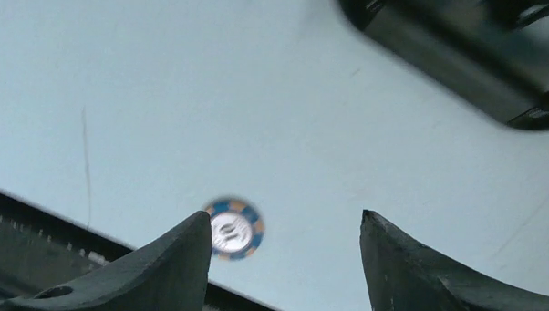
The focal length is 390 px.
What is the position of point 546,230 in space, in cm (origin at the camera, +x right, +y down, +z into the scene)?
(16.4, 4.5, 22.7)

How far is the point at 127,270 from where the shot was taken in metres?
0.09

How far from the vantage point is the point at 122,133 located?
8.92 inches

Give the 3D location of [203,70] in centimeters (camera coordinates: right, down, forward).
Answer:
(-3.7, -4.5, 21.2)

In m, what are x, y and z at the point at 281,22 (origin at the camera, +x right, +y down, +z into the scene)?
(0.004, -0.067, 0.201)

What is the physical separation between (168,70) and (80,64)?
4.8 centimetres

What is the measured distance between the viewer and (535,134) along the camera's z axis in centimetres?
21.0

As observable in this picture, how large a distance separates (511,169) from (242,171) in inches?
6.04

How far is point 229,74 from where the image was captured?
21.2 cm

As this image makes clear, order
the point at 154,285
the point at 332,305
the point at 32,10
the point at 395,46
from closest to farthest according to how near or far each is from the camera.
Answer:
the point at 154,285, the point at 395,46, the point at 32,10, the point at 332,305

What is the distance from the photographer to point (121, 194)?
23.9 centimetres

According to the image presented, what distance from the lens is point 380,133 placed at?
21.6cm

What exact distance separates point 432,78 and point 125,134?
168 millimetres

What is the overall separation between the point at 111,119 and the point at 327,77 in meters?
0.12

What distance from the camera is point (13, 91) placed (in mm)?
223

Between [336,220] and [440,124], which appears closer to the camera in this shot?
[440,124]

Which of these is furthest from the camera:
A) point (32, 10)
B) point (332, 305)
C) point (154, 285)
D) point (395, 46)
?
point (332, 305)

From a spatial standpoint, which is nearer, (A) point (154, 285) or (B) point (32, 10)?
(A) point (154, 285)

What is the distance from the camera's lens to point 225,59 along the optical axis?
0.21 m

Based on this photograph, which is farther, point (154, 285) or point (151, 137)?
point (151, 137)

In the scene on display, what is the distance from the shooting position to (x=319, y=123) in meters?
0.22

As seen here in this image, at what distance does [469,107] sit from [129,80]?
184 millimetres

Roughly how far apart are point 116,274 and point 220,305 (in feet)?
0.62
